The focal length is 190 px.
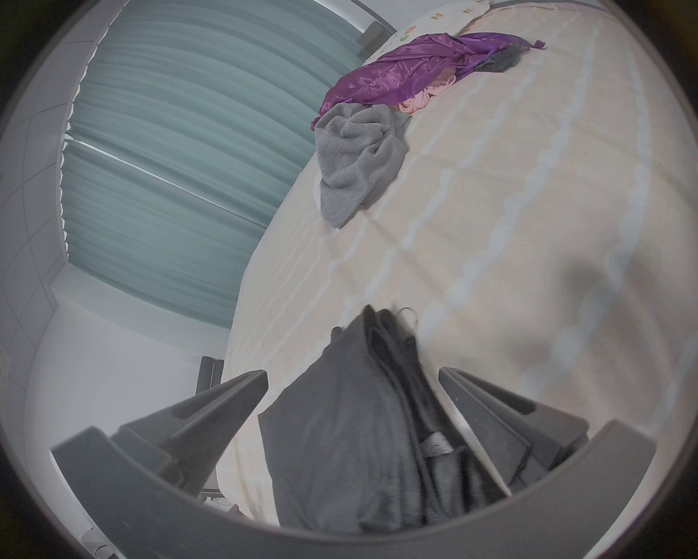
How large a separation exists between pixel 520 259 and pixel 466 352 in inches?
2.73

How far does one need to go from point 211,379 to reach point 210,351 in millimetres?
349

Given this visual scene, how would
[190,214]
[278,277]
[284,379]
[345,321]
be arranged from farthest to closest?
[190,214], [278,277], [284,379], [345,321]

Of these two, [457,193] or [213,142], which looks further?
[213,142]

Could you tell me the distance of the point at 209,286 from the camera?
176.5cm

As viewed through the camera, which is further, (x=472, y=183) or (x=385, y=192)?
(x=385, y=192)

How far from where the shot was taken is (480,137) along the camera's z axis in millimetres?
141

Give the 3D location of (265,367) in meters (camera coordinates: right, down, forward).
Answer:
(-0.178, 0.187, 0.360)

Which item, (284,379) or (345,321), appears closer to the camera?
(345,321)

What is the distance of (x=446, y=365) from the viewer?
112 mm

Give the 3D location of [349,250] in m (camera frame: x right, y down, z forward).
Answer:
(0.002, -0.039, 0.254)

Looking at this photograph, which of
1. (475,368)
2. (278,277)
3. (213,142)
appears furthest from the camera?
(213,142)

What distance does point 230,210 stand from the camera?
4.379 feet

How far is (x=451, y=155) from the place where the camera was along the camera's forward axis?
166mm

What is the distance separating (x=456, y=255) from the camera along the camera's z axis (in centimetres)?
13.3

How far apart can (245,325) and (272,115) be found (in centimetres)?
134.6

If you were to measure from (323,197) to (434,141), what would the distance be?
0.638ft

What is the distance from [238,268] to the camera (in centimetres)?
171.3

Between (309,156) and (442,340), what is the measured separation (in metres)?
1.528

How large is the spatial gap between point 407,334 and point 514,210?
12.4 cm

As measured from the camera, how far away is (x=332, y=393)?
0.165m

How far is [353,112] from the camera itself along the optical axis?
23.1cm

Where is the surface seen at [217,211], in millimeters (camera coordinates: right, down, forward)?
(-1077, -558, 1306)
